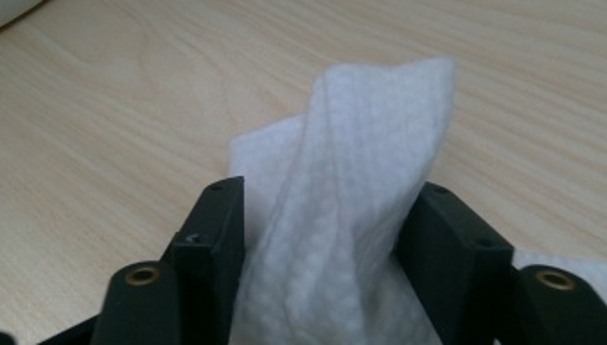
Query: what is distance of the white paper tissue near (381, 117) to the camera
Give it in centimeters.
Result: 9.0
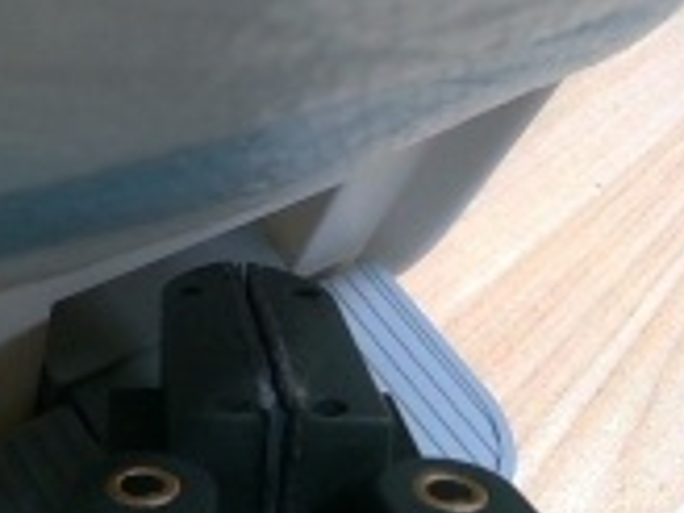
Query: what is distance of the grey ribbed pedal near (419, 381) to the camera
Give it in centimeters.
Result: 10.8
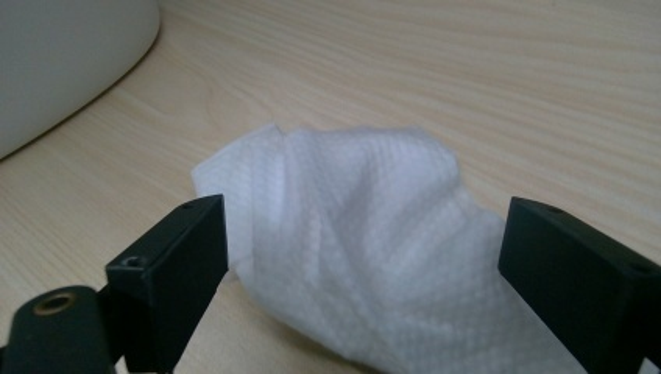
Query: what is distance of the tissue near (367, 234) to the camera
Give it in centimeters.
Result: 11.4
